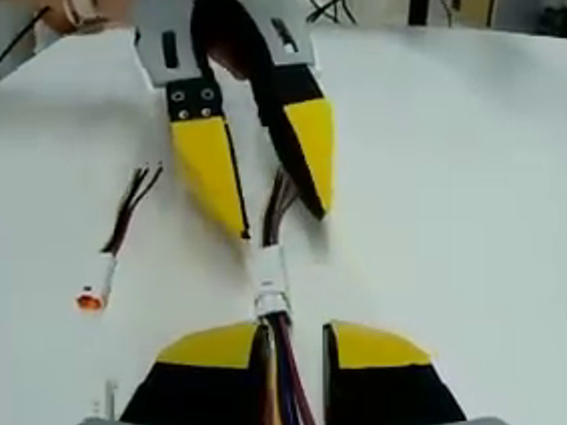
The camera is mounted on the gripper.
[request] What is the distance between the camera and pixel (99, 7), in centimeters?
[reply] It's about 23.7 cm away.
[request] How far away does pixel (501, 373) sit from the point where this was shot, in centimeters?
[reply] Roughly 12.3 cm from the viewpoint.
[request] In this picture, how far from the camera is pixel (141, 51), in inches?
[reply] 7.1 in, roughly.
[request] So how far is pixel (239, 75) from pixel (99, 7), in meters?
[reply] 0.113 m
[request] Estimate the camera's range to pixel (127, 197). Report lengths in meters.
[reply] It's roughly 0.204 m from the lens.
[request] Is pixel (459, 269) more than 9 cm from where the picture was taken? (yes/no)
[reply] Yes.
